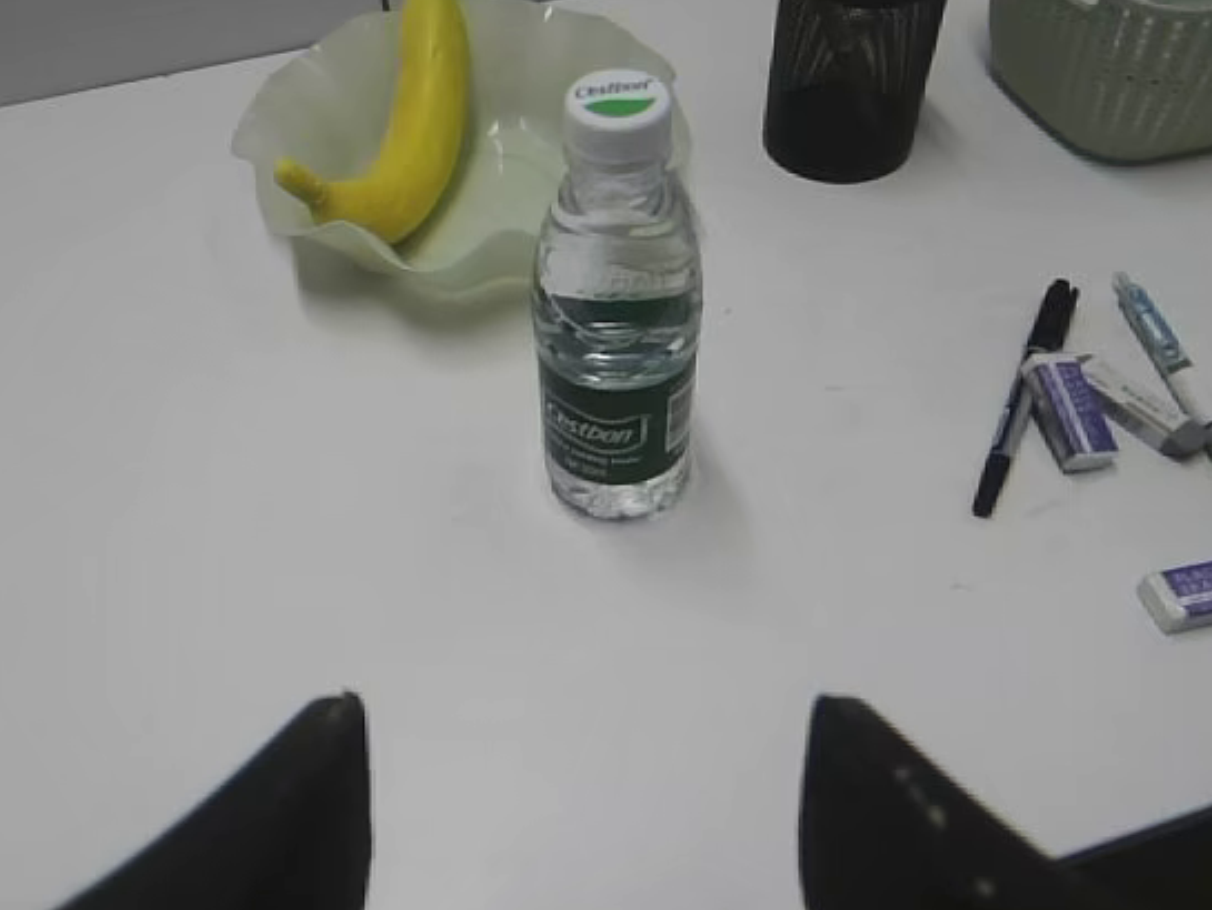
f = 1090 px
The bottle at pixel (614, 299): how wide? 2.2in.
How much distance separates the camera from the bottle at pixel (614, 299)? 13.6in.
